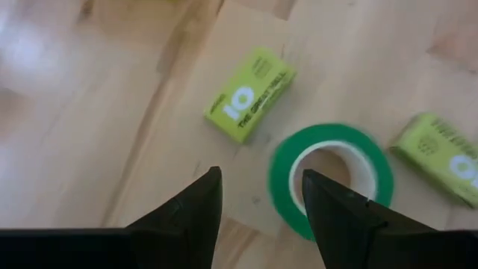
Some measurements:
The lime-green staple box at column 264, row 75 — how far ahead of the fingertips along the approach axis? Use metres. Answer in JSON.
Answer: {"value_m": 0.051}
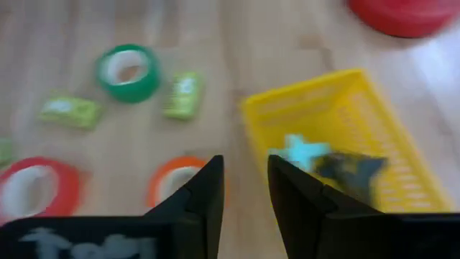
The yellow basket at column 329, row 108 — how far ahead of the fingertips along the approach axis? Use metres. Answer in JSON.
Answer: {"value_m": 0.135}
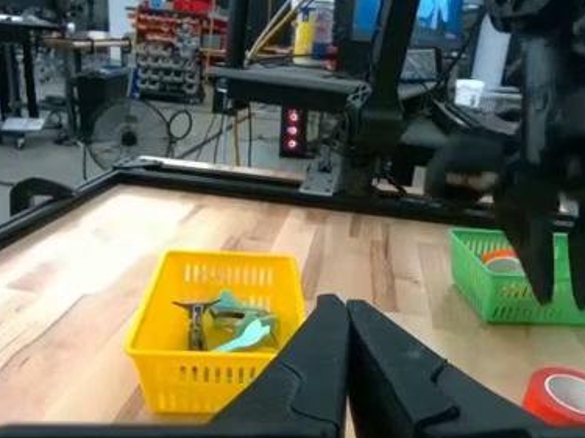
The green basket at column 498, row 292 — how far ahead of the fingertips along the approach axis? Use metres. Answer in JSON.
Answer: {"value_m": 0.338}
